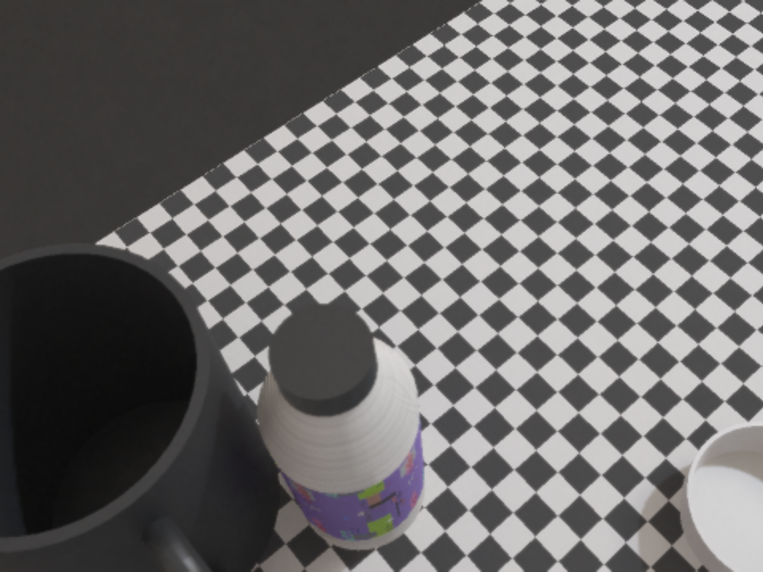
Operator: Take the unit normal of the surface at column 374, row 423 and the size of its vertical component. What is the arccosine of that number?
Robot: About 63°
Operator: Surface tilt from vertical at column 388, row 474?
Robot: About 0°
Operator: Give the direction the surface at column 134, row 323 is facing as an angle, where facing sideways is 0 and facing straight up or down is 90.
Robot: About 0°
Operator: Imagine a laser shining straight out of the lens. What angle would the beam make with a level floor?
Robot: About 59°
